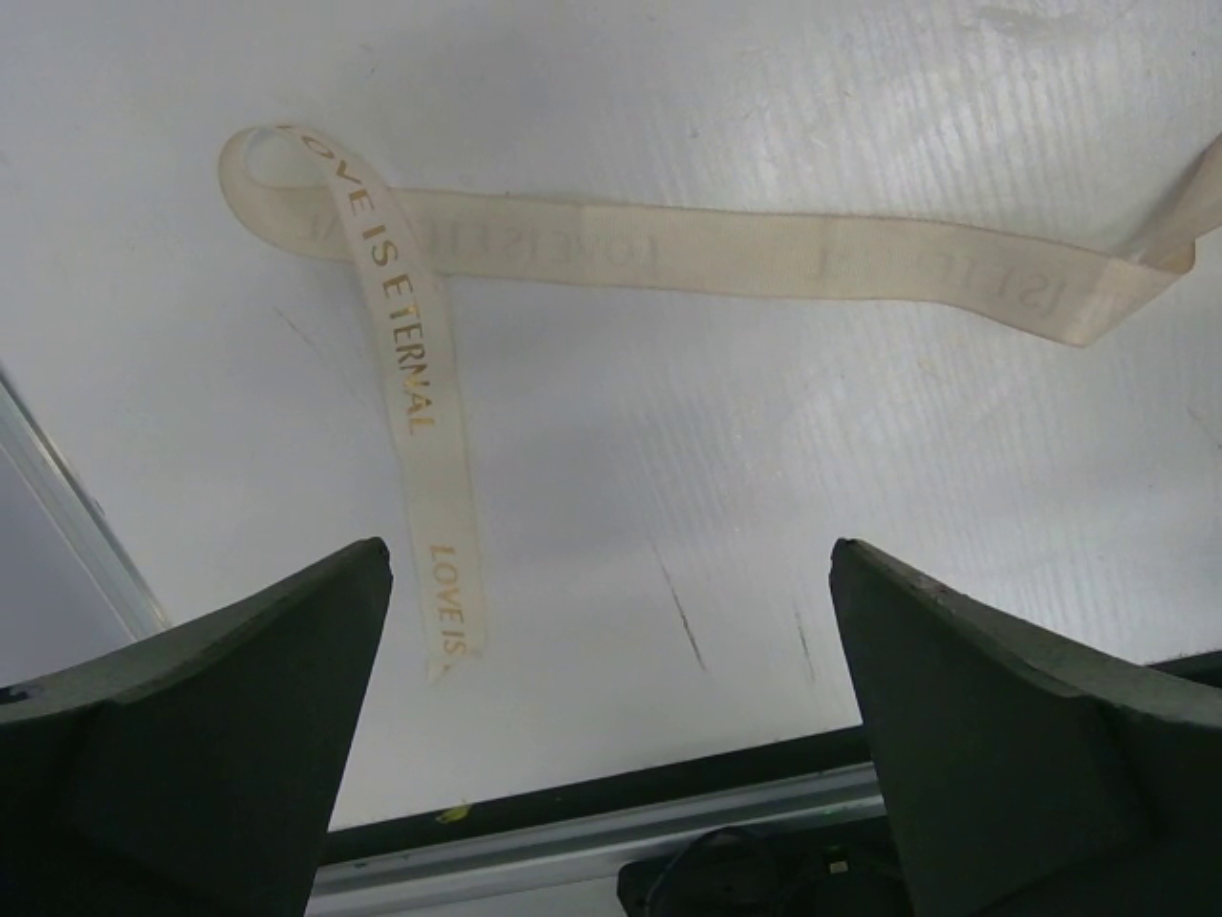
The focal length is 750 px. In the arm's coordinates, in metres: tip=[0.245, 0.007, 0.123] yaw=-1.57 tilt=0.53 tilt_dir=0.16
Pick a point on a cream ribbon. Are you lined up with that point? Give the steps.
Cream ribbon: pixel (1066, 295)
Going straight down, the gripper lands at: (643, 403)
Error right in the picture ≈ 0.129 m
Error up in the picture ≈ 0.038 m
Picture right, in the arm's axes = (cos(yaw), sin(yaw)) = (cos(-1.57), sin(-1.57)) = (0.001, -1.000)
Picture up, in the arm's axes = (-sin(yaw), cos(yaw)) = (1.000, 0.001)
Move = error right * picture right + error up * picture up = 0.129 * (0.001, -1.000) + 0.038 * (1.000, 0.001) = (0.038, -0.129) m
Goal = tip + move = (0.245, 0.007) + (0.038, -0.129) = (0.283, -0.122) m
Distance to move = sqrt(0.038^2 + (-0.129)^2) = 0.134 m
Lined up (within 0.02 m)? 0.134 >= 0.02, so no
